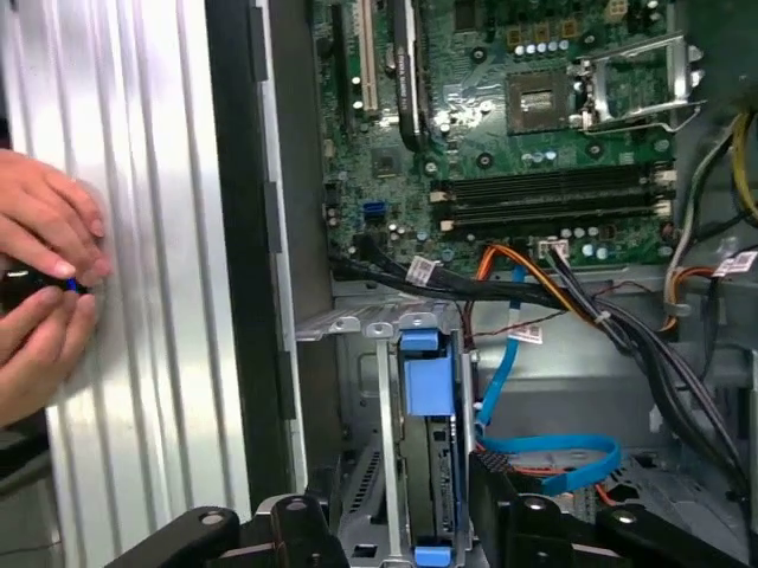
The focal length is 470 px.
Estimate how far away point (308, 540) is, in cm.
9.6
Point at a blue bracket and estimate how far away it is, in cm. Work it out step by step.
Pixel: (428, 373)
Edges: (423, 329), (433, 416)
Apparent span = √((433 − 423)² + (416 − 329)²) = 88 px
Real span ≈ 4.1 cm
Depth = focal length × real span ÷ apparent span = 470 × 4.1 ÷ 88 = 21.9 cm
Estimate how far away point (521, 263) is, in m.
0.300
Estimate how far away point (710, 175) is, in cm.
32.3
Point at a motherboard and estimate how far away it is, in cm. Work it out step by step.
Pixel: (467, 141)
Edges: (322, 137), (673, 137)
Apparent span = 673 − 322 = 351 px
Real span ≈ 24.8 cm
Depth = focal length × real span ÷ apparent span = 470 × 24.8 ÷ 351 = 33.2 cm
